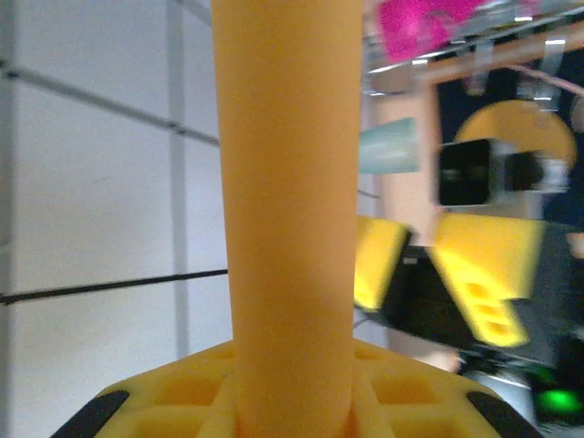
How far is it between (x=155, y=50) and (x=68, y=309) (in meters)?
0.166

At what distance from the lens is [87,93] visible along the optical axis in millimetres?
190

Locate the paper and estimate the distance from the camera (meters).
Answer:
[290, 182], 0.048 meters

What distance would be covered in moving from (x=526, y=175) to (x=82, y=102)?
25.4 cm

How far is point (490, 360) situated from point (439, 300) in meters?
0.044

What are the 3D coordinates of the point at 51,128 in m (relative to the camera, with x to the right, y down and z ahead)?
(-0.115, -0.045, 0.172)

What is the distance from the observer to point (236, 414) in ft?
0.189

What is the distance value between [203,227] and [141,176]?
5.9 centimetres

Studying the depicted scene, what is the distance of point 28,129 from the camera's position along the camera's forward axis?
0.536 feet

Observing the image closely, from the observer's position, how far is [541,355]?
0.488 feet

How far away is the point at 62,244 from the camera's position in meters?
0.172

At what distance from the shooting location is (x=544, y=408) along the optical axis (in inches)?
9.19

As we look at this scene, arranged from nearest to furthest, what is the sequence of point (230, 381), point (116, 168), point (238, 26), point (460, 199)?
point (238, 26)
point (230, 381)
point (116, 168)
point (460, 199)

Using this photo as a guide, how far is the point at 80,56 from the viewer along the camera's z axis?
7.38 inches

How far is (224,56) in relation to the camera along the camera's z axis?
0.156 ft

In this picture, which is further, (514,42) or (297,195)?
(514,42)

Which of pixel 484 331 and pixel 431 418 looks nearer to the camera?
pixel 431 418

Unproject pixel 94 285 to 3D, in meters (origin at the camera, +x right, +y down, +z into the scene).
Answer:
(-0.101, 0.033, 0.185)
